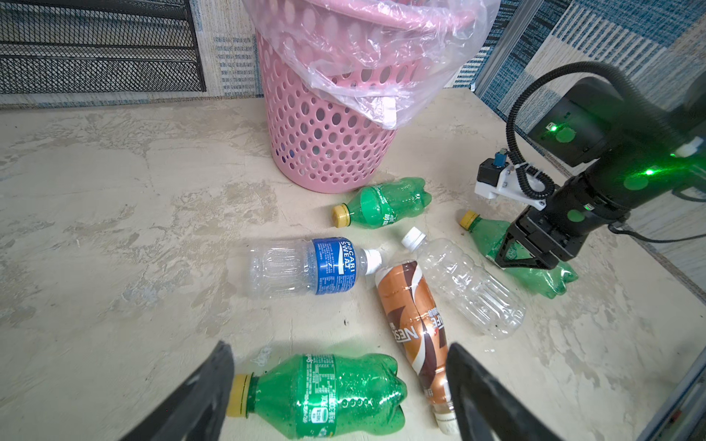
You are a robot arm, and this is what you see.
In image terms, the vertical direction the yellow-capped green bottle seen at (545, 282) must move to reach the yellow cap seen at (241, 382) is down.
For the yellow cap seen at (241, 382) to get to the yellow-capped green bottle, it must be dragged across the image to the right.
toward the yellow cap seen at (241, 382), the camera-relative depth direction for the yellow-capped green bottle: closer
